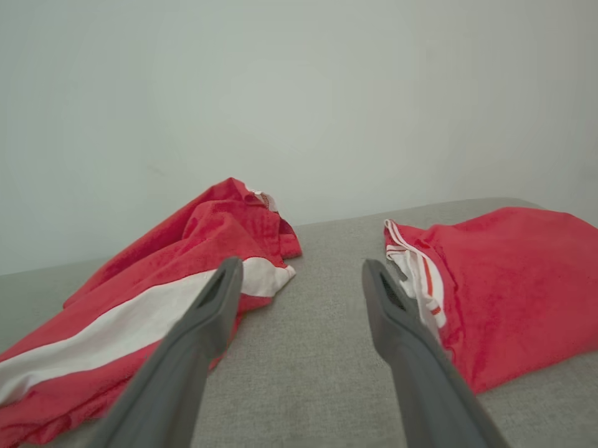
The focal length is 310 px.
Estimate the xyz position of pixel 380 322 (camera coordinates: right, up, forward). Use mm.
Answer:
(21, -26, 81)

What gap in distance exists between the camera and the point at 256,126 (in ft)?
1.833

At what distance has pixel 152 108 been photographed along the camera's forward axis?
54.8 centimetres

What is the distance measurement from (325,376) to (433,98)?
1.655 feet

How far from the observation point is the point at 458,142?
1.855ft

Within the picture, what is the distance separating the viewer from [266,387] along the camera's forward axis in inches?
8.43

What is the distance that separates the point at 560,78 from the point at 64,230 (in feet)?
3.302

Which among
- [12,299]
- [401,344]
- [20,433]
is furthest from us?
[12,299]

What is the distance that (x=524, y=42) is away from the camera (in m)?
0.490

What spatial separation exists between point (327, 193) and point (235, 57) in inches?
11.37

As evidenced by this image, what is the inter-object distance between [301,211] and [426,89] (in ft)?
1.041

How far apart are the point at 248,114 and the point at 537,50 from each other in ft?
1.648

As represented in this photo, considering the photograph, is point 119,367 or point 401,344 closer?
point 401,344

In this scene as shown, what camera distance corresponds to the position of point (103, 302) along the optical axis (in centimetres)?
23.2

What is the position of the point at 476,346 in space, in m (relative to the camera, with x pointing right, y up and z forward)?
(0.118, -0.082, 0.201)

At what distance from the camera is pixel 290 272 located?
0.317 metres

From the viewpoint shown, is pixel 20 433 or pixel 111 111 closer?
pixel 20 433

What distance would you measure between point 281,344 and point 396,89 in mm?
469

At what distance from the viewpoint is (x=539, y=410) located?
174 millimetres

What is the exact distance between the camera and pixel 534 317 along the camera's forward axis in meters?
0.213

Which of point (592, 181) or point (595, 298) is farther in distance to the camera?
point (592, 181)

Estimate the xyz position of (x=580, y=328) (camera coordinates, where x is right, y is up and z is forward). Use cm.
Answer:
(19.1, -7.1, 19.9)

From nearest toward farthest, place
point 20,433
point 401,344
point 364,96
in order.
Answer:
1. point 401,344
2. point 20,433
3. point 364,96
